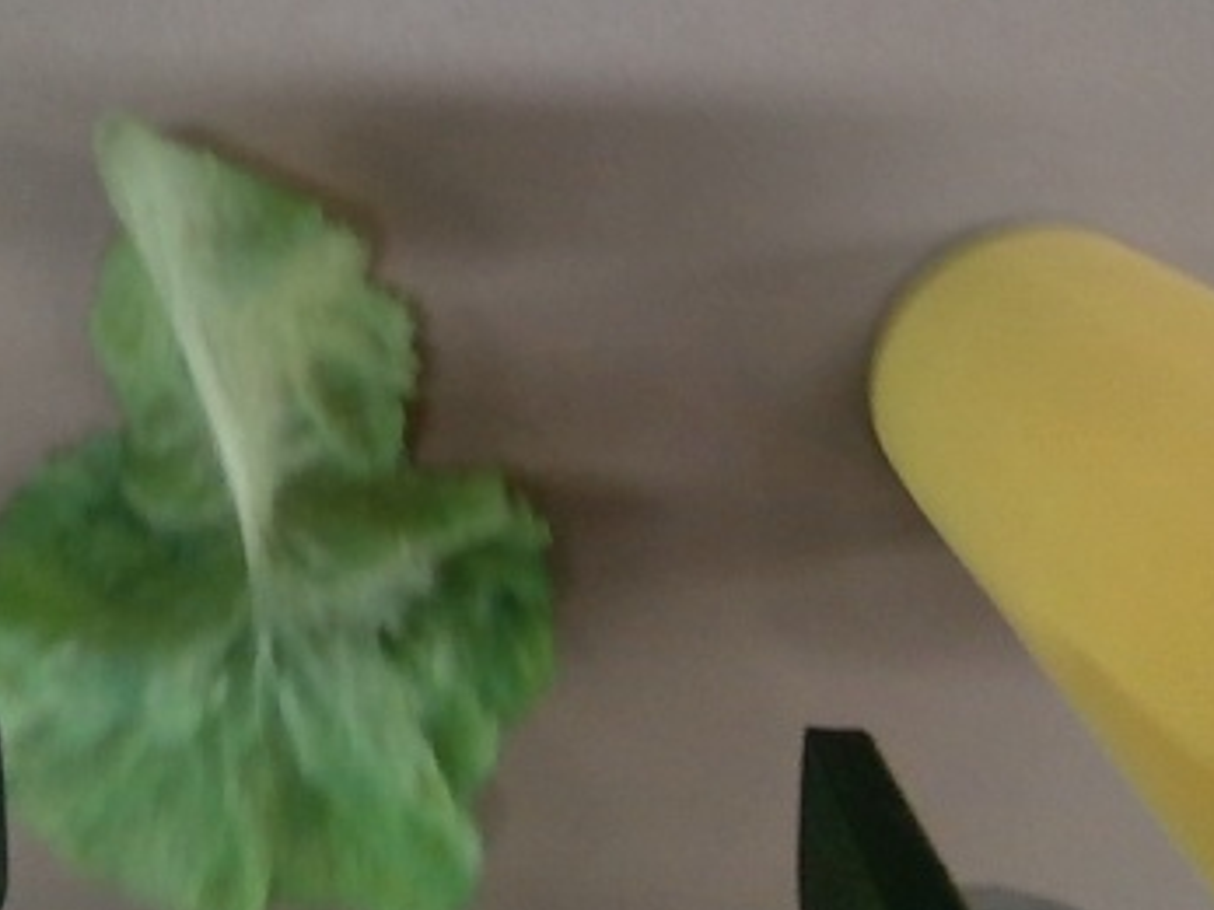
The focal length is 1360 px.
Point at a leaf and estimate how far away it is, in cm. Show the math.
Position in the image: (260, 638)
Edges: (25, 484), (550, 644)
Size in the image = √((550 − 25)² + (644 − 484)²) = 549 px
Real size ≈ 11.0 cm
Depth = focal length × real size / size in the image = 1360 × 11.0 / 549 = 27.2 cm
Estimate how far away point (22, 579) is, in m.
0.262
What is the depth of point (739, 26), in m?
0.252
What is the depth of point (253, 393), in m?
0.241
